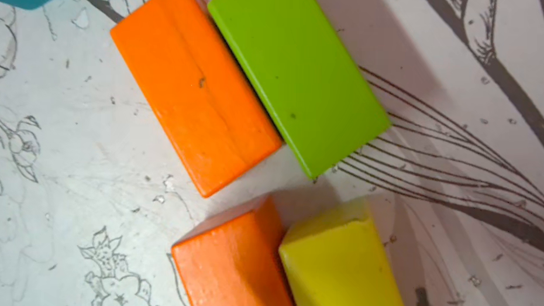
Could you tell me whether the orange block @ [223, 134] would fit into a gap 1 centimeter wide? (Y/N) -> N
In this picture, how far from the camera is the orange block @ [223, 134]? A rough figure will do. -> 12 centimeters
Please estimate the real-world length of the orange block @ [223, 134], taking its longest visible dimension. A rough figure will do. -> 6 centimeters
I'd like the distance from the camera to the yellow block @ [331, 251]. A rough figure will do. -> 12 centimeters
